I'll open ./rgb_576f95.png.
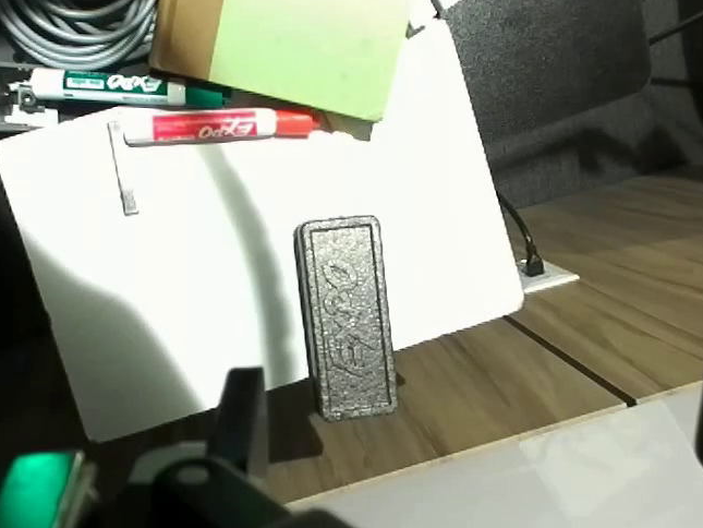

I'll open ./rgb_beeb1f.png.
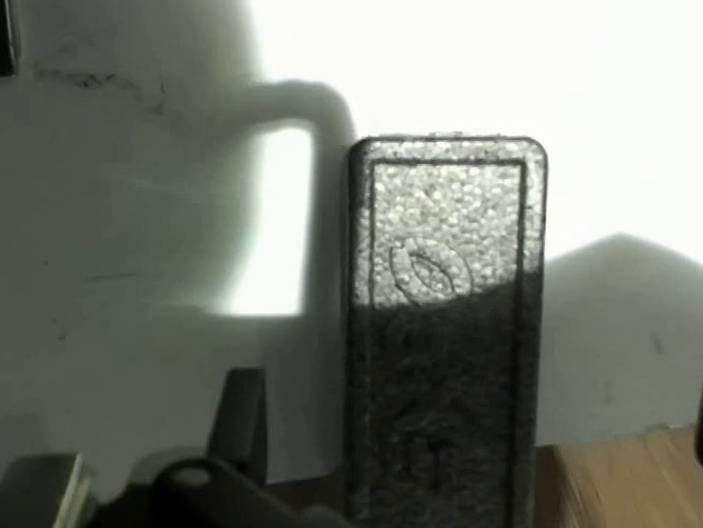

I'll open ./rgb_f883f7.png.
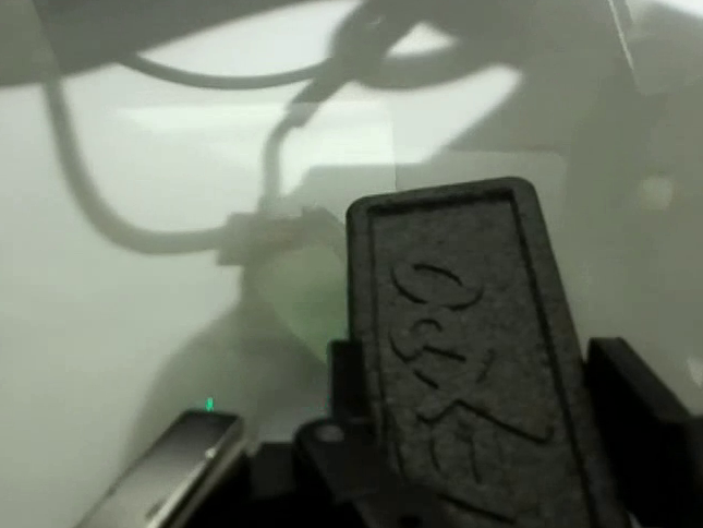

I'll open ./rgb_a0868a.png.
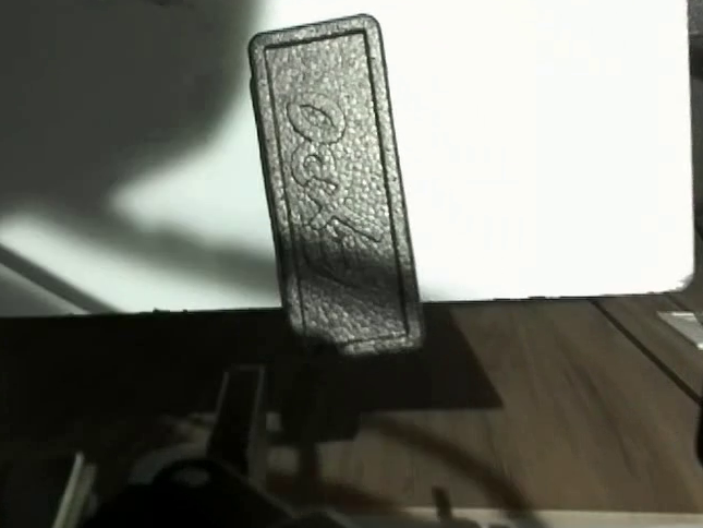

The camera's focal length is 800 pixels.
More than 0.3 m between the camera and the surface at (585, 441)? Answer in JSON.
{"estimate": true}
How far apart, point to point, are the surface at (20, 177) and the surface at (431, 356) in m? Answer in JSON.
{"estimate_m": 0.543}
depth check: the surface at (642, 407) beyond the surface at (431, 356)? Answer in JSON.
{"estimate": false}
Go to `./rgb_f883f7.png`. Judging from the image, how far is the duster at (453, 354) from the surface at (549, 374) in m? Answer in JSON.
{"estimate_m": 0.020}
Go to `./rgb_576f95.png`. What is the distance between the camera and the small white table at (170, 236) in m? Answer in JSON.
{"estimate_m": 0.511}
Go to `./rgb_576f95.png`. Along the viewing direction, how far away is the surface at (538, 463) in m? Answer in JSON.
{"estimate_m": 0.680}
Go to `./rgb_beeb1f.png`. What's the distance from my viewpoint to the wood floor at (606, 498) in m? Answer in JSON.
{"estimate_m": 0.469}
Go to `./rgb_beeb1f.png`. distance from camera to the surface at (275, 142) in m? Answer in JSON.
{"estimate_m": 0.237}
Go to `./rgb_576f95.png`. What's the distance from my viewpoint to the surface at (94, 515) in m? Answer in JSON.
{"estimate_m": 0.106}
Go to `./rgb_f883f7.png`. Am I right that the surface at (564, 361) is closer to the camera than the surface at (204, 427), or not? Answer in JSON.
{"estimate": false}
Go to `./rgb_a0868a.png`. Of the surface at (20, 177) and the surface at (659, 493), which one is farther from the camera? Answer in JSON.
{"estimate": "surface at (659, 493)"}
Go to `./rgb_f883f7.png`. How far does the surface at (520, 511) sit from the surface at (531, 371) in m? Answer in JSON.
{"estimate_m": 0.031}
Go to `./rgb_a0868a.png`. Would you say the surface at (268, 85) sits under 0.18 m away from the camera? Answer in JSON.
{"estimate": false}
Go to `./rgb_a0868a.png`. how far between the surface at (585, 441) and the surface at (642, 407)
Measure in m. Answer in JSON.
{"estimate_m": 0.091}
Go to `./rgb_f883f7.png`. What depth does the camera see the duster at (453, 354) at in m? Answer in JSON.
{"estimate_m": 0.169}
